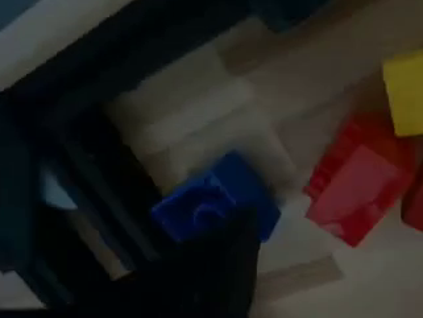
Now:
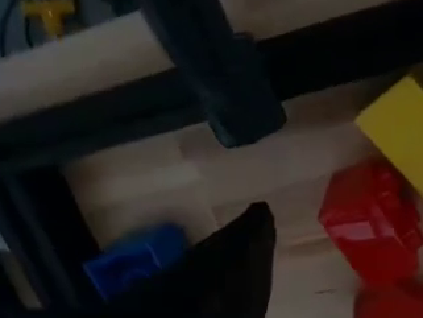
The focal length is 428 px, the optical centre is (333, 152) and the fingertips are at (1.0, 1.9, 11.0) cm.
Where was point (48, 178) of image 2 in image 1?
[98, 128]
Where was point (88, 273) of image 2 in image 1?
[158, 218]
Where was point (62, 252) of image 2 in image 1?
[128, 203]
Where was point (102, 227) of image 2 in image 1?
[162, 171]
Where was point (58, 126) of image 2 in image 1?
[91, 55]
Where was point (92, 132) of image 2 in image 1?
[126, 54]
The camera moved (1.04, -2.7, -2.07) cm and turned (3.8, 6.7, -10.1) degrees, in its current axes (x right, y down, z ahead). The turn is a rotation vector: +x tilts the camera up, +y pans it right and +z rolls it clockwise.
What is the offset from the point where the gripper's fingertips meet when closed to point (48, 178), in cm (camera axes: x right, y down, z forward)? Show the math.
Same point in image 1: (98, 128)
Lens distortion: small
With the camera's turn undone = (98, 128) rotated by (-3.8, -6.7, 10.1) degrees = (36, 107)
Shift in y = 107 - 178 = -71 px
Pixels from centre = 107 - 152 = -45 px
Depth = (focal length · move down - pixels from centre · move ahead) / shift = (428 · (-2.7) - (-45) · (-2.07)) / (-71) = (-1155.6 - 93.15) / (-71) = -1248.75 / (-71) = 17.6 cm
Right of the camera ≈ -11.9 cm
Down from the camera ≈ 1.1 cm
From the fingertips = (right, down, depth) - fingertips = (-11.9, 1.1, 17.6) - (1.0, 1.9, 11.0) = (-12.9, -0.8, 6.6) cm
Would the fingertips close on that exact spot? no
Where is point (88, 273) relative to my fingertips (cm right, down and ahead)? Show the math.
Same point in image 1: (158, 218)
Lens distortion: small
With the camera's turn undone = (158, 218) rotated by (-3.8, -6.7, 10.1) degrees = (82, 213)
Shift in y = 213 - 273 = -60 px
Pixels from centre = 213 - 152 = 61 px
Depth = (focal length · move down - pixels from centre · move ahead) / shift = (428 · (-2.7) - 61 · (-2.07)) / (-60) = (-1155.6 - (-126.27)) / (-60) = -1029.33 / (-60) = 17.2 cm
Right of the camera = (x - centre x) · depth / focal length = (88 - 333) · 17.2 / 428 = -9.8 cm
Down from the camera = (y - centre y) · depth / focal length = (273 - 152) · 17.2 / 428 = 4.9 cm
From the fingertips = (right, down, depth) - fingertips = (-9.8, 4.9, 17.2) - (1.0, 1.9, 11.0) = (-10.8, 3.0, 6.2) cm
Would the fingertips close on that exact spot? no
